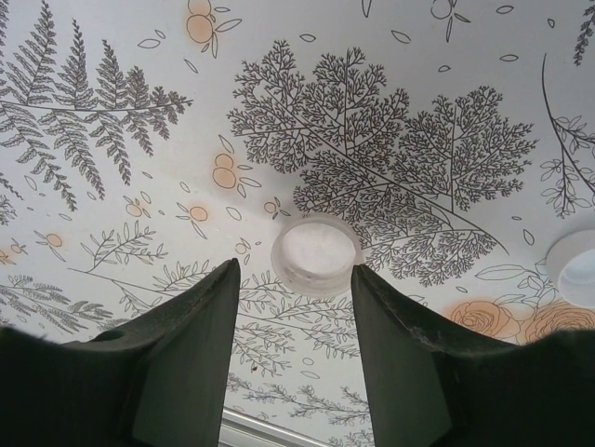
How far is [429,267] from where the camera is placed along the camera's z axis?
17.1 centimetres

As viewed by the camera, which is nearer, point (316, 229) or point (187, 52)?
point (187, 52)

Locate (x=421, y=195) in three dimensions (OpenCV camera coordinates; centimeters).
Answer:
(5.2, -1.1, 15.5)

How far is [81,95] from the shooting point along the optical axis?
0.156 metres

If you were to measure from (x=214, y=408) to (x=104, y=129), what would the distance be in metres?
0.127

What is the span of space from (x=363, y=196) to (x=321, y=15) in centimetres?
7.2

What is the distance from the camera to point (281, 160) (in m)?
0.157

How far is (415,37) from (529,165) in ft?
0.220

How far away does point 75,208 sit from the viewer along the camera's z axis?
18.5 centimetres

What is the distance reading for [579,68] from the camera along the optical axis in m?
0.125

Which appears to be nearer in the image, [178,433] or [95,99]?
[178,433]

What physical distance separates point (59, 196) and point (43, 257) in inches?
1.83

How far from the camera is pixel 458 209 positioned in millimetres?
155

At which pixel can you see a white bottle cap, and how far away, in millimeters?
(317, 253), 177 millimeters

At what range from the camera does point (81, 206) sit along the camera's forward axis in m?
0.184

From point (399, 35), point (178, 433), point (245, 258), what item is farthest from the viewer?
point (245, 258)

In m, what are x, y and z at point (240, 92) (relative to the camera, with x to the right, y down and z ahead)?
(-0.024, -0.052, 0.146)

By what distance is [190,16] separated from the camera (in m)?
0.135
